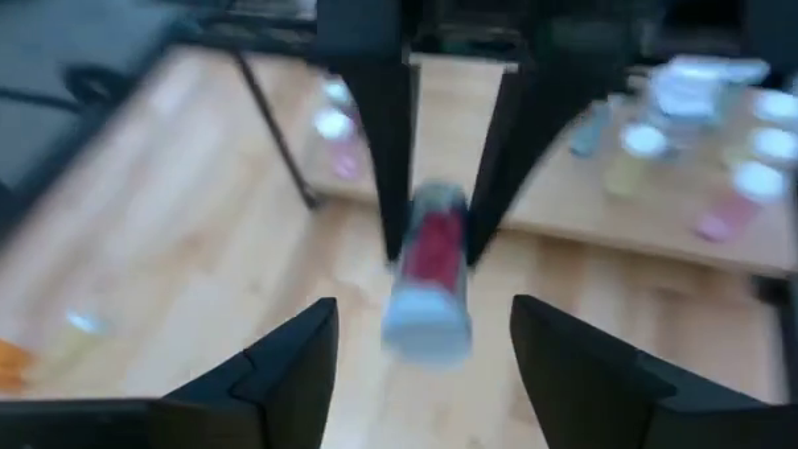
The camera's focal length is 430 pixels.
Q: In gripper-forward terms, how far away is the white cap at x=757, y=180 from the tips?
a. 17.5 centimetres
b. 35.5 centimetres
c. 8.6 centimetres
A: a
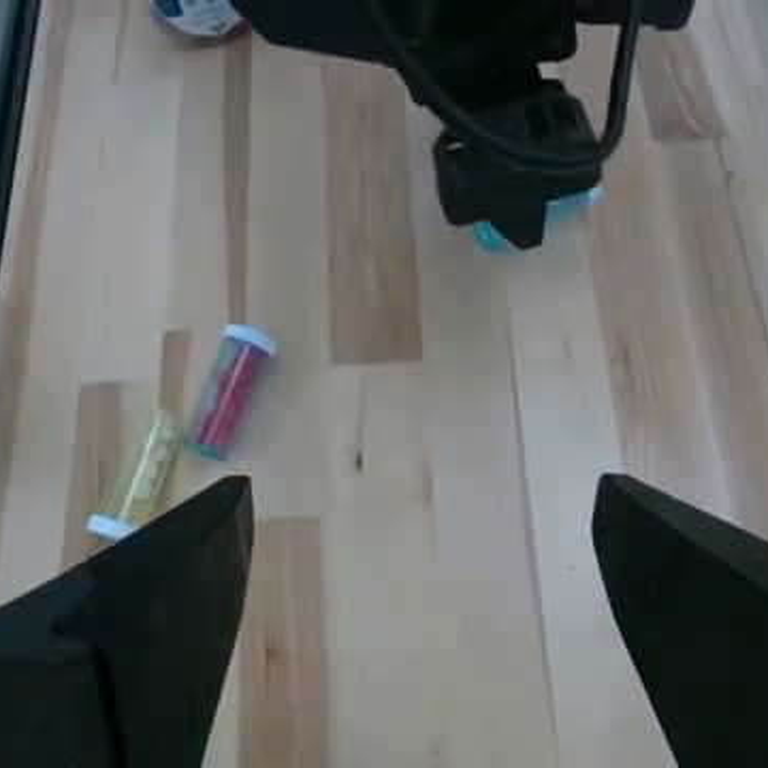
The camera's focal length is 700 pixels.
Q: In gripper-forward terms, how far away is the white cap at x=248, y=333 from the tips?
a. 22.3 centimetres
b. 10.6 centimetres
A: a
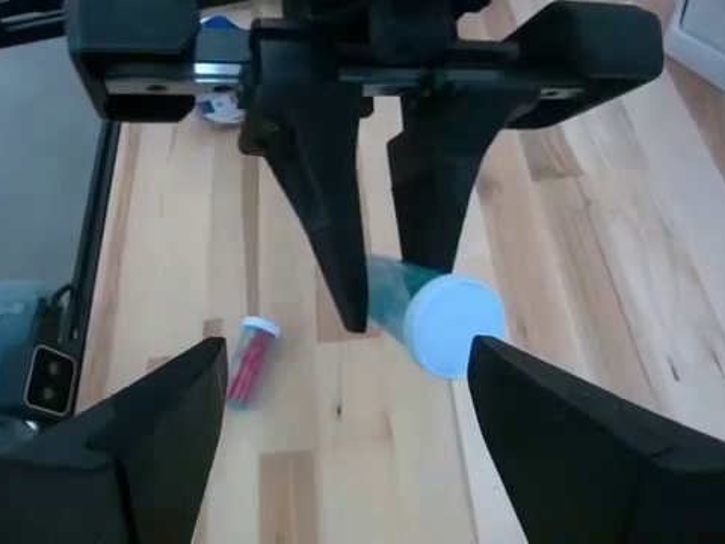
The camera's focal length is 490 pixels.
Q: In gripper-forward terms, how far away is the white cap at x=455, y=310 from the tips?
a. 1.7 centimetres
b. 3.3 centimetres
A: a
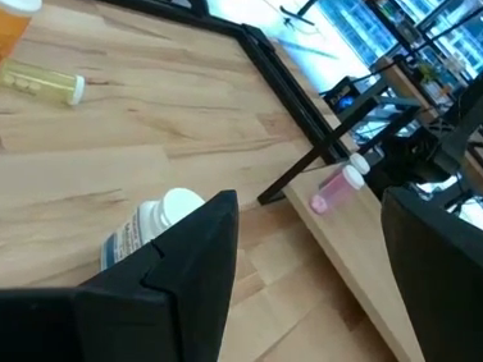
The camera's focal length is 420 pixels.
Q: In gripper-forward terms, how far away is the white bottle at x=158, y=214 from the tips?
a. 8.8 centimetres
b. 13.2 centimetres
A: b
